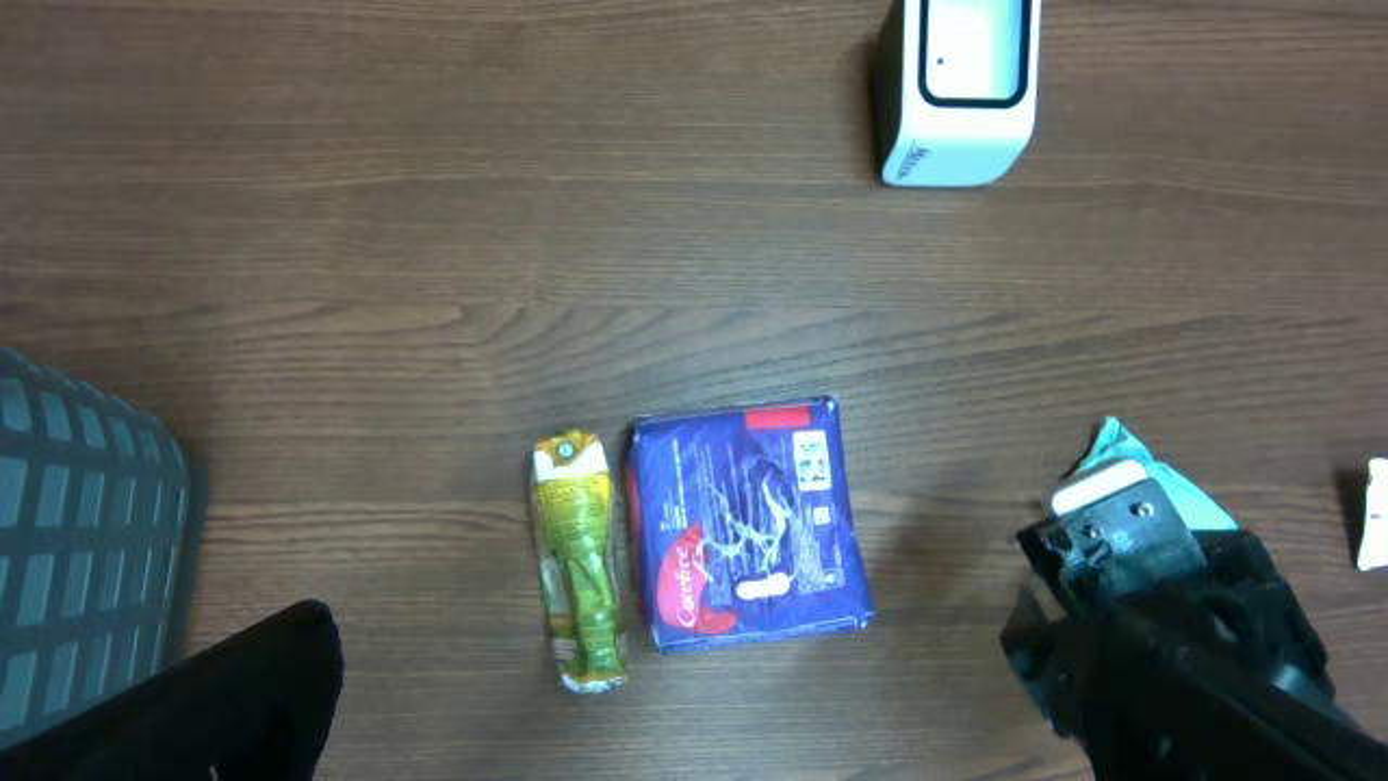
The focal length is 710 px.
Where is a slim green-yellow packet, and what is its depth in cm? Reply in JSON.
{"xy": [571, 480], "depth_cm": 37.8}
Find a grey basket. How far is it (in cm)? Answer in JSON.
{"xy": [103, 508], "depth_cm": 31.3}
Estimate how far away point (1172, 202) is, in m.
0.514
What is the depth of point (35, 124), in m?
0.443
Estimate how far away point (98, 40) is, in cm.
45.8
